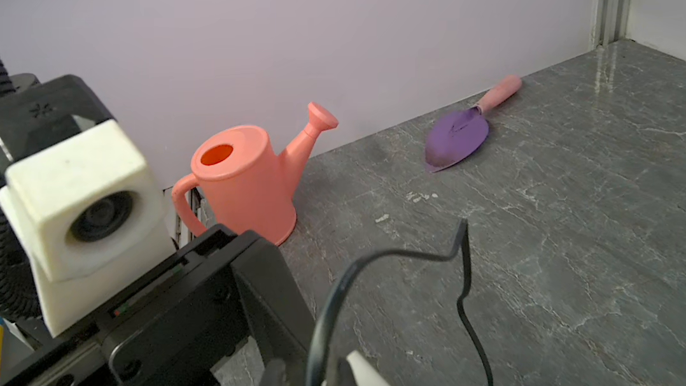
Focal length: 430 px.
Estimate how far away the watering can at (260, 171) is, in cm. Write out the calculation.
True span ~ 12.4 cm
Edges: (200, 146), (296, 186)
Span in the image = sqrt((296 - 200)**2 + (186 - 146)**2) = 104 px
Depth = focal length * true span / span in the image = 430 * 12.4 / 104 = 51.3 cm
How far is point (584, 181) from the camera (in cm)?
47.5
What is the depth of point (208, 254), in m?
0.188
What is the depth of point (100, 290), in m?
0.157
